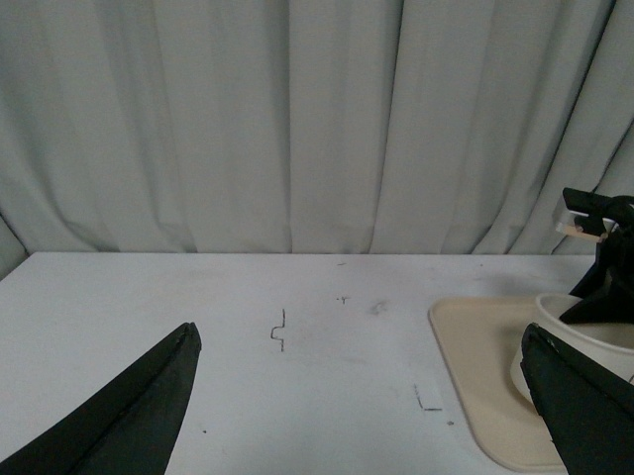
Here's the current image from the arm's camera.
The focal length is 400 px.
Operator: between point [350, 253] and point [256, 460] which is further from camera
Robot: point [350, 253]
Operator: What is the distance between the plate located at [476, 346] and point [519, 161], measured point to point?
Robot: 9.9 in
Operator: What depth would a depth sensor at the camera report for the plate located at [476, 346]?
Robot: 17.4 in
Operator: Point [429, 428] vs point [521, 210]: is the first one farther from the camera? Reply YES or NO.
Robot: NO
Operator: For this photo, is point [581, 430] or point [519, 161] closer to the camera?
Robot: point [581, 430]
